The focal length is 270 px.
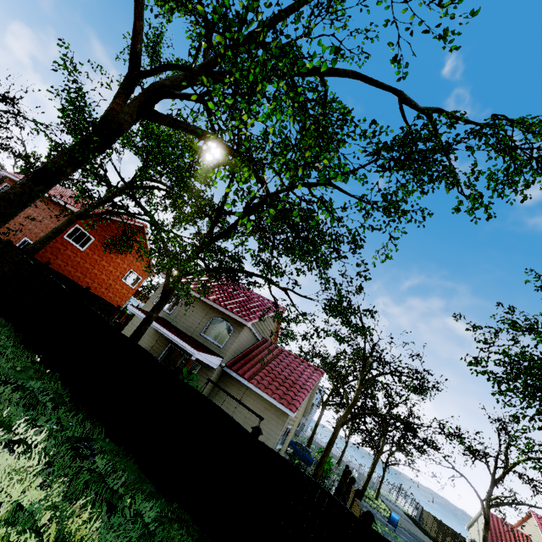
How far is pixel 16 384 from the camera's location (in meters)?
7.43

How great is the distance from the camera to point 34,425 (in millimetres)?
6324

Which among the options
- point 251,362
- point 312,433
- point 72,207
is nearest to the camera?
point 251,362

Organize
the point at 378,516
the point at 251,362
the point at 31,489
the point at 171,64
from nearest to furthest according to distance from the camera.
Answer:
the point at 31,489 → the point at 171,64 → the point at 251,362 → the point at 378,516

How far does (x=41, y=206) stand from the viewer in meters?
23.5

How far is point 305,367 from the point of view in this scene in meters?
19.4

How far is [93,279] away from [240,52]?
24102mm

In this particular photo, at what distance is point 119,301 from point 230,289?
13702 millimetres

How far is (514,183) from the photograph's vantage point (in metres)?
15.3

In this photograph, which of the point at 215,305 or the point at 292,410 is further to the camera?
the point at 215,305

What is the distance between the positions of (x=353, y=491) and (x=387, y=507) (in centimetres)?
3947

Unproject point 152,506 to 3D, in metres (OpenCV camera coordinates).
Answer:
(-2.69, 5.36, 6.18)

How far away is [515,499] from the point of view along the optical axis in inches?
1271

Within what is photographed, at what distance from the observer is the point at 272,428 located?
1563cm

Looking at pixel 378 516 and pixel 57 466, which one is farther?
pixel 378 516

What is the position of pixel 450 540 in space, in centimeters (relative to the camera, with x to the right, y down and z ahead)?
(2272, 3406, 3422)

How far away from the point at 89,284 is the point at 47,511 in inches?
956

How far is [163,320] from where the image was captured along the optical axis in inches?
731

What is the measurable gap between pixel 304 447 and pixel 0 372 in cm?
2624

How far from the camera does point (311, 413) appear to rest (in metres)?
49.2

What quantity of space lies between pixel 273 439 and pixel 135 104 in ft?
57.7

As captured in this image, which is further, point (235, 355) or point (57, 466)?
point (235, 355)

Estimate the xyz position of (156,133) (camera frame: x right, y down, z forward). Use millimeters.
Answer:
(-6887, -8260, 16266)
